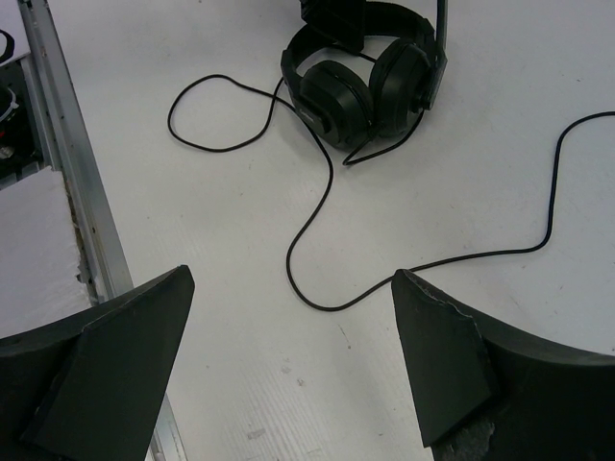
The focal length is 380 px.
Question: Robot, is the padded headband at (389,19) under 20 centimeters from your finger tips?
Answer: No.

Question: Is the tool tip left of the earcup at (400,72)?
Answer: Yes.

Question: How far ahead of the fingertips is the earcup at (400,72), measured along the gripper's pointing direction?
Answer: 0.235 meters.

